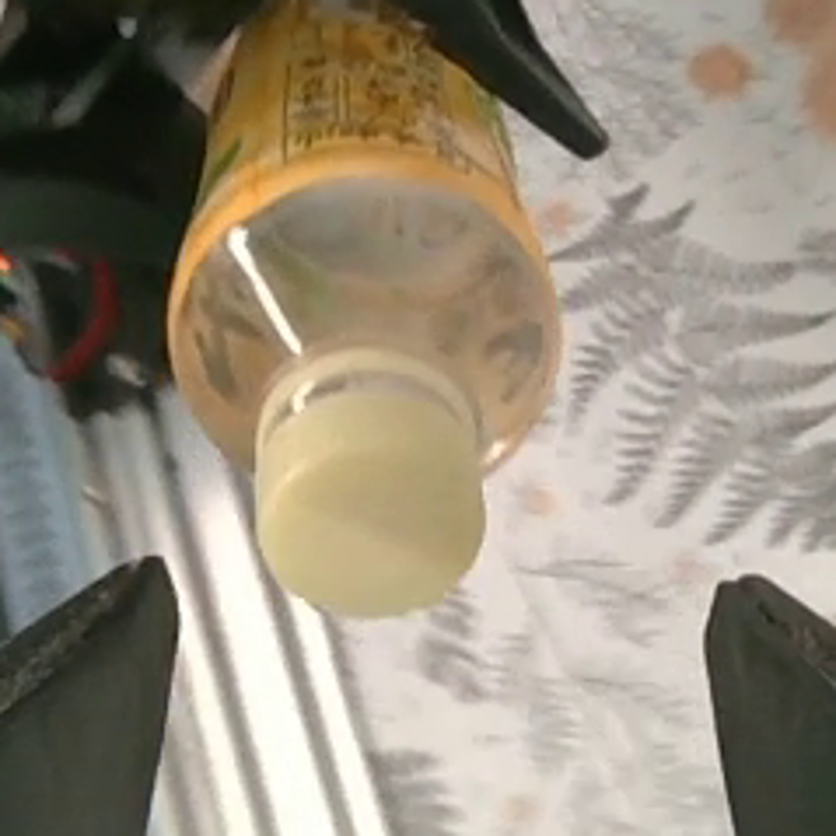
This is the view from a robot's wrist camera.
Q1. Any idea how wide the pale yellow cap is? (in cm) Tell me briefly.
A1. 3.2 centimeters wide.

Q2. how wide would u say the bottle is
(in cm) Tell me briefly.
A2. 6.3 centimeters wide.

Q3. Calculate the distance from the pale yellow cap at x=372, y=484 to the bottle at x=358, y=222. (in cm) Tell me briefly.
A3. Close to 4.6 centimeters.

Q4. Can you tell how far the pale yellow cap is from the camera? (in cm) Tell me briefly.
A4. Looks like 18.9 centimeters.

